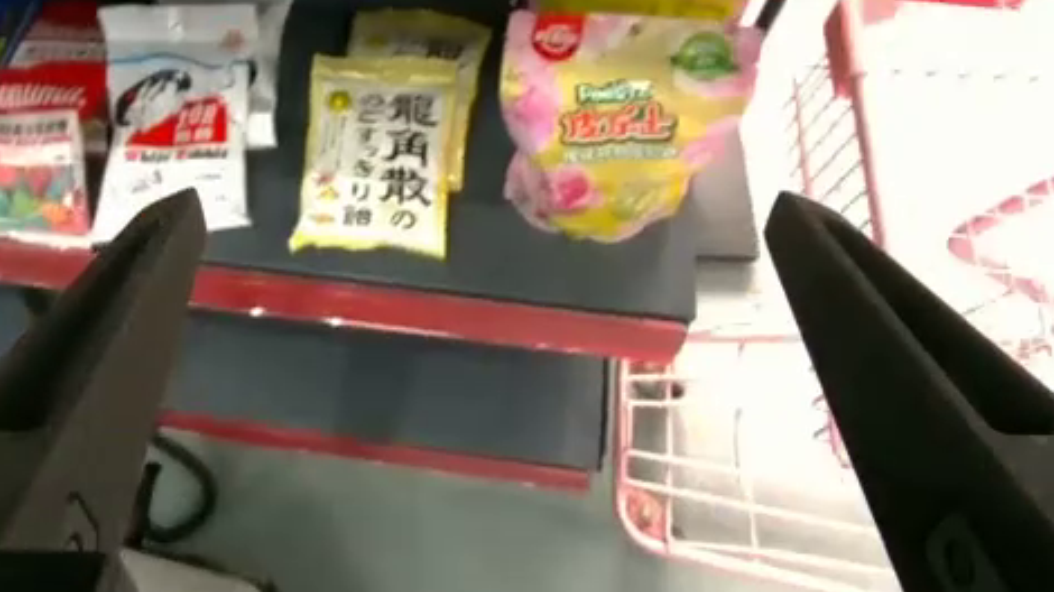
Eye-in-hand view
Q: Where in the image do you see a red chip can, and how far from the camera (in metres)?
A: not in the image
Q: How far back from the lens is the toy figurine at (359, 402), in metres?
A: not in frame
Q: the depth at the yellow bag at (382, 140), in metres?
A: 0.666
